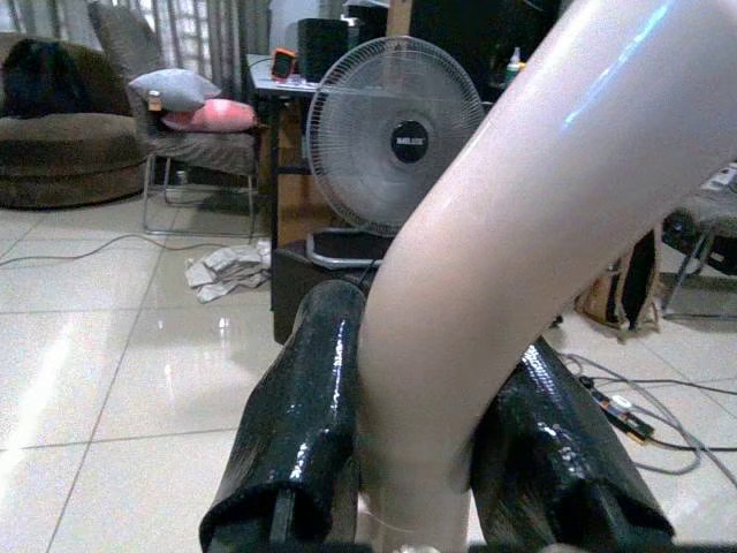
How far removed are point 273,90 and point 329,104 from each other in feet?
0.815

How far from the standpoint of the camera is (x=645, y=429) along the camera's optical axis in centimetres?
111.4

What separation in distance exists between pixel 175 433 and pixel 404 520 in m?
1.072

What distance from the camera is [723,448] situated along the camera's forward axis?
3.616 ft

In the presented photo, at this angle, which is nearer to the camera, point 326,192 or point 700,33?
point 700,33

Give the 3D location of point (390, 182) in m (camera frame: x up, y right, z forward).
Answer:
(0.199, 0.059, 1.082)

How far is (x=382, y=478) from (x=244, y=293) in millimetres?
1517

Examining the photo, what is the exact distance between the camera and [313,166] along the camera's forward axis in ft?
3.329

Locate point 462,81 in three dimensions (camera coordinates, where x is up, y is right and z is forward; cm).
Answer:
(43.3, 22.4, 107.9)

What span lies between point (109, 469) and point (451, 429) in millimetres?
1074

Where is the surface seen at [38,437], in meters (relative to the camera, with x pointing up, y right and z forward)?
(-0.353, -0.682, 0.979)

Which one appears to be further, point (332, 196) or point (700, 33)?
point (332, 196)

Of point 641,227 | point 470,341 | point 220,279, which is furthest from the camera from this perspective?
point 220,279

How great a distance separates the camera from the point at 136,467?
93.5cm

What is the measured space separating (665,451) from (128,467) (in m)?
1.178

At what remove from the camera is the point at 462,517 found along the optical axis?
7.9 cm

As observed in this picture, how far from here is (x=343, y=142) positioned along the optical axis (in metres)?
1.015

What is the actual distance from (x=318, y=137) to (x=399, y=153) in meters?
0.188

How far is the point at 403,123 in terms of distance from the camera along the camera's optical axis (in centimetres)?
104.1

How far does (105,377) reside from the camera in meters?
1.141

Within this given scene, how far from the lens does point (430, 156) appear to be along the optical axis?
3.561ft

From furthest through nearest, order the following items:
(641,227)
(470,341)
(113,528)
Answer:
(113,528), (641,227), (470,341)

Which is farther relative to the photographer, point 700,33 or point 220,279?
point 220,279
